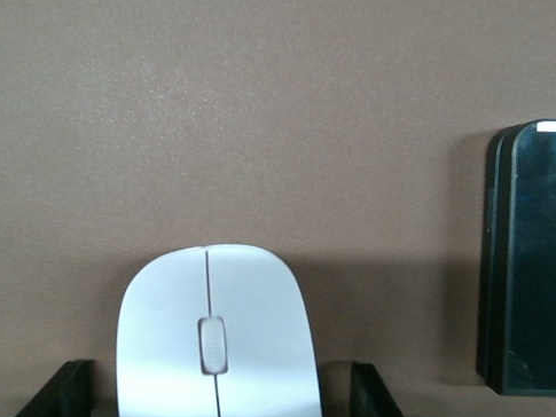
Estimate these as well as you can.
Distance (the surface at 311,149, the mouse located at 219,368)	71mm
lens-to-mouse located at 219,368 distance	129mm
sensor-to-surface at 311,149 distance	139mm
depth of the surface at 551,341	134mm
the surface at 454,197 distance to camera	143mm
